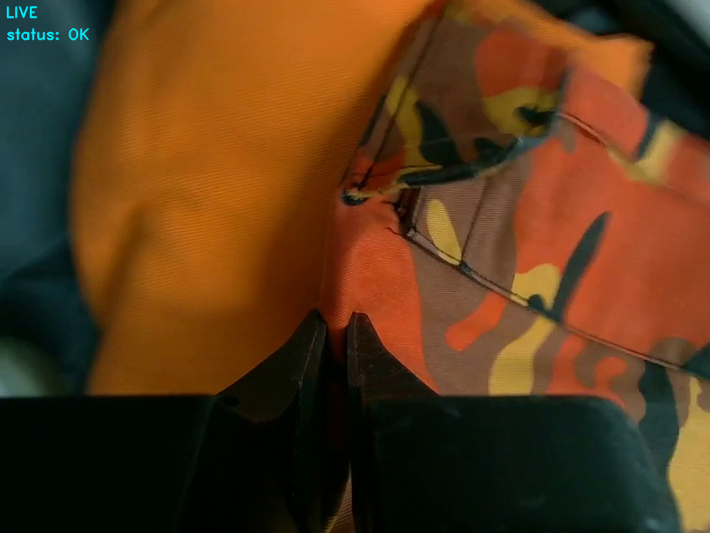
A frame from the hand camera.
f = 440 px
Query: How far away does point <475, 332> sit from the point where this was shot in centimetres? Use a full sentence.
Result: In camera coordinates, point <475, 332> has a depth of 20.1 centimeters.
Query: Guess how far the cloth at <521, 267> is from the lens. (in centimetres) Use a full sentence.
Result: The z-distance from the camera to the cloth at <521, 267> is 20.8 centimeters.
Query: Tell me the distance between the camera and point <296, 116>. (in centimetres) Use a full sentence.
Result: The distance from the camera to point <296, 116> comes out to 18.5 centimeters.
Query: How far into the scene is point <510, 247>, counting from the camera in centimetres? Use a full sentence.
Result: The z-distance from the camera to point <510, 247> is 20.5 centimeters.
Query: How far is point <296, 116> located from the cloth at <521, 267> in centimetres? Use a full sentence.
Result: Between point <296, 116> and the cloth at <521, 267>, the distance is 12.5 centimeters.
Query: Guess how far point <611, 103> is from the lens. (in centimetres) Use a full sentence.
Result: The camera is separated from point <611, 103> by 21.6 centimeters.
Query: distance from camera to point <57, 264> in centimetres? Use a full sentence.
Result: The depth of point <57, 264> is 21.1 centimeters.
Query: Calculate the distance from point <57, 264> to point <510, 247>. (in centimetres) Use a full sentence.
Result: The Euclidean distance from point <57, 264> to point <510, 247> measures 22.0 centimeters.
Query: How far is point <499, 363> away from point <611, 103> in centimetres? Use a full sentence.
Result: As the crow flies, point <499, 363> to point <611, 103> is 14.2 centimeters.
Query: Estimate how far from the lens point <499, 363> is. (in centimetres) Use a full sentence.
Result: The depth of point <499, 363> is 20.4 centimeters.
